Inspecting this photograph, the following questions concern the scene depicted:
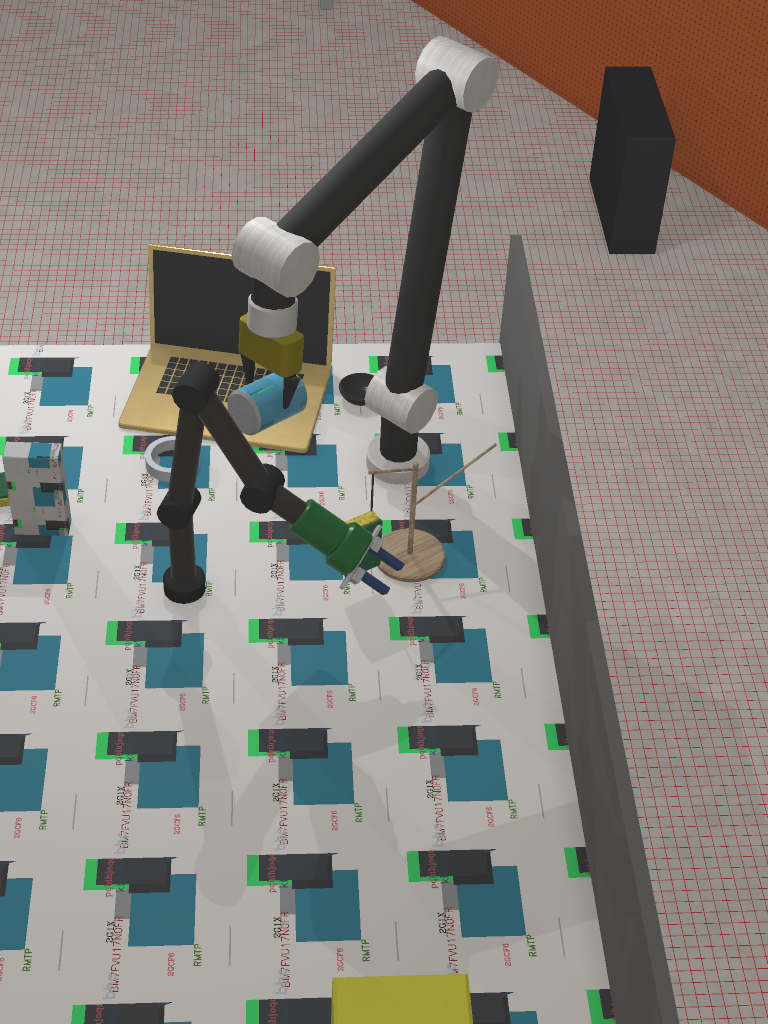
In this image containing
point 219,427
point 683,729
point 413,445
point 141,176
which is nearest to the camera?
point 219,427

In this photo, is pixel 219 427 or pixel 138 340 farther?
pixel 138 340

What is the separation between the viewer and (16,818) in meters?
2.414

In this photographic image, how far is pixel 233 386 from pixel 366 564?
1.903 ft

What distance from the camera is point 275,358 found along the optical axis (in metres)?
2.477

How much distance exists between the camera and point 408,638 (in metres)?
2.699

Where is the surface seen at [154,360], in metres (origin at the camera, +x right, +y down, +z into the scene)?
(-0.444, -0.293, 3.178)

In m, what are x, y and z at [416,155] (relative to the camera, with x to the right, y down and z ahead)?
(0.100, -1.098, 5.059)

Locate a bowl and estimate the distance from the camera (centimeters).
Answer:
[355,387], 315.0 centimeters

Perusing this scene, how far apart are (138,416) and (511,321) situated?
72.5 centimetres

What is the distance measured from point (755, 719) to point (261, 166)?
2405 millimetres

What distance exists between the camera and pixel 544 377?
2.805 m

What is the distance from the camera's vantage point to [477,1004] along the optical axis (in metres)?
2.224

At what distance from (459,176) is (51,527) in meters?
0.914

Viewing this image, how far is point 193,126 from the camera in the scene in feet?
16.839

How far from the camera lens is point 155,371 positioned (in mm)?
3154

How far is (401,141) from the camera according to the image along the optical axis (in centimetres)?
246.5

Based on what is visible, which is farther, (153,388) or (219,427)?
(153,388)
